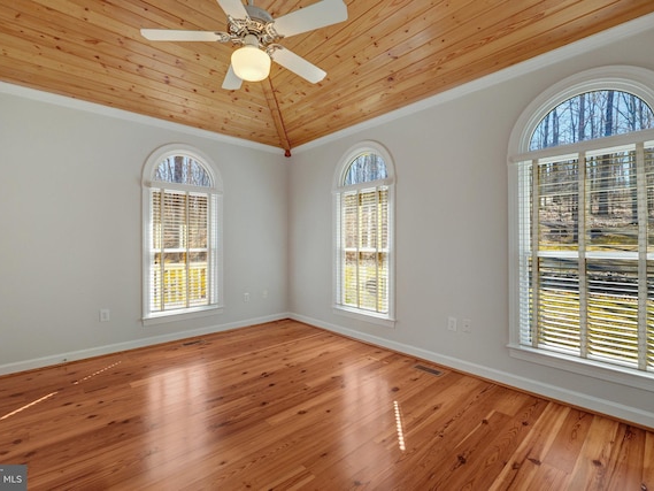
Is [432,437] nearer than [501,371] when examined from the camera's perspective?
Yes

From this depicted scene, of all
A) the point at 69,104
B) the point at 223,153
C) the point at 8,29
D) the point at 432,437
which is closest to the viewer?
the point at 432,437

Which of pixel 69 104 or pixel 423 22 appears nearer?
pixel 423 22

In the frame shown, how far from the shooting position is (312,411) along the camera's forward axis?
7.84 ft

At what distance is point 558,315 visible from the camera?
2.66 meters

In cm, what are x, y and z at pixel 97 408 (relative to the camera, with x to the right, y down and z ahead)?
(-173, 123, 235)

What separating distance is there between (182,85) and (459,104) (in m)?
2.88

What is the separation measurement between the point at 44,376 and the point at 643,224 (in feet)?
16.4

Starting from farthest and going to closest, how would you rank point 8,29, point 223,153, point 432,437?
point 223,153 → point 8,29 → point 432,437

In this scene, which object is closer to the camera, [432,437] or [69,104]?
[432,437]

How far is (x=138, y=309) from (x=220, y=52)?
2.96 metres

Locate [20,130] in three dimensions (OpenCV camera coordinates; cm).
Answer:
(-294, -110, 295)

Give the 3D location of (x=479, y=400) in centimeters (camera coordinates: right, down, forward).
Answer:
(120, 123, 259)

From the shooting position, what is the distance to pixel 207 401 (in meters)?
2.49

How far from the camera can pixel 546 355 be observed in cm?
265

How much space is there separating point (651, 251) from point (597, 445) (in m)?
1.33

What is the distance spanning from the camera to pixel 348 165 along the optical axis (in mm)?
4299

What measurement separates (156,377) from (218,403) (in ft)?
2.75

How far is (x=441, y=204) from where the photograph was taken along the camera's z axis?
3294mm

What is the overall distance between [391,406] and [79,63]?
4058mm

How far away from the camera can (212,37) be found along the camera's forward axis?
194cm

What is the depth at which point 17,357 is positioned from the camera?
2.94 m

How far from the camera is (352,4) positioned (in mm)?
2544
